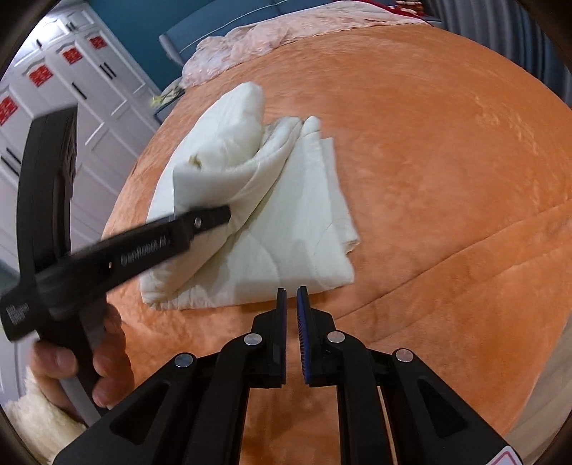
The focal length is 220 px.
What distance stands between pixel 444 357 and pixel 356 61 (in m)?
0.778

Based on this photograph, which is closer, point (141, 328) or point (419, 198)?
point (419, 198)

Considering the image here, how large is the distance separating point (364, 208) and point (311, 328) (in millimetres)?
217

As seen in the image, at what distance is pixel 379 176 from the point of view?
0.280 m

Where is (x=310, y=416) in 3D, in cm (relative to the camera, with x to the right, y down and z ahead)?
(2.3, 17.5, 16.7)

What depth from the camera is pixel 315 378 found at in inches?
2.47

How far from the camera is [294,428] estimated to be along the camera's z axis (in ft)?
0.542

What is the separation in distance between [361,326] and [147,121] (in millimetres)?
2232

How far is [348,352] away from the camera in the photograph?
67mm

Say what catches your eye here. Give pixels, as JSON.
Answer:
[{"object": "garment", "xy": [286, 222]}]

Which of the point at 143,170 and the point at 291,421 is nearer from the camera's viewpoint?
the point at 291,421

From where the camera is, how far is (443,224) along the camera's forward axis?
21.4 cm

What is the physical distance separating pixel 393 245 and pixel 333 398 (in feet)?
0.575

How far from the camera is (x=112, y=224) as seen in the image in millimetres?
585

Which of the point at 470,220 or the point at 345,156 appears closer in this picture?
the point at 470,220

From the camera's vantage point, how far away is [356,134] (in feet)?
1.101

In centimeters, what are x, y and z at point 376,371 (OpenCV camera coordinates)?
(3.0, 4.5, 6.1)

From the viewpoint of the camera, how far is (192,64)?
114.3cm
